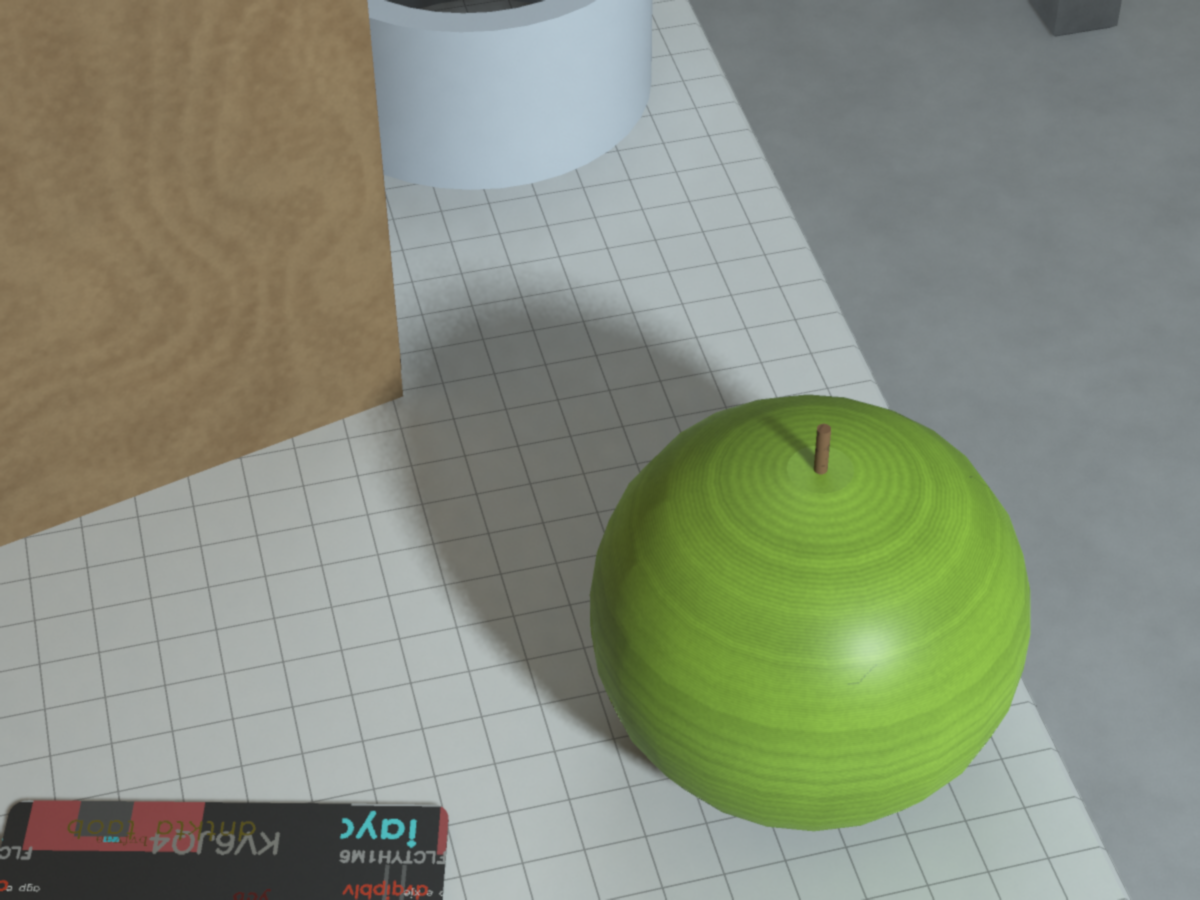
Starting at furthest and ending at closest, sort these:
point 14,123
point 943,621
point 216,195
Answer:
1. point 216,195
2. point 14,123
3. point 943,621

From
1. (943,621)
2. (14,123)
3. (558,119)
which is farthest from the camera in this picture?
(558,119)

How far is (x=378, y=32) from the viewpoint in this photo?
22.23 inches

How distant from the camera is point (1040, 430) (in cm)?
152.6

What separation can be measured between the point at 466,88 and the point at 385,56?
0.069ft

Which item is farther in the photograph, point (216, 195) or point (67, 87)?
point (216, 195)

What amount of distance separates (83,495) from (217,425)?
1.29 inches

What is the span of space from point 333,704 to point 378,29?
0.176m

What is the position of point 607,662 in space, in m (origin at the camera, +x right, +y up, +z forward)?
(0.001, -0.039, 0.430)

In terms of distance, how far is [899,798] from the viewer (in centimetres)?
42.3

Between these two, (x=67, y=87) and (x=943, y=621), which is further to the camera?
(x=67, y=87)

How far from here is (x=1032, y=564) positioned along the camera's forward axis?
144.4cm

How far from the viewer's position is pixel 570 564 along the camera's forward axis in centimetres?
50.3

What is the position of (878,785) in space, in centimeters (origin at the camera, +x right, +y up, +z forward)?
(4.9, -6.0, 41.6)

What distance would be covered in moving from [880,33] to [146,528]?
1406mm

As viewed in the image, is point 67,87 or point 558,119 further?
point 558,119

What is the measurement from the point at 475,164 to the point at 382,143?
0.024 meters

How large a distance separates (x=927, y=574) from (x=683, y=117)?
0.235 meters

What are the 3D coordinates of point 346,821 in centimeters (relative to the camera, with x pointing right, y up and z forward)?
(-4.9, -7.2, 45.5)

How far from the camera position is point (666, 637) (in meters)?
0.413

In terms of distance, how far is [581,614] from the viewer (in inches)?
19.41

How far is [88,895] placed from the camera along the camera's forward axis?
444 mm

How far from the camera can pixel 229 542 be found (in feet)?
1.667
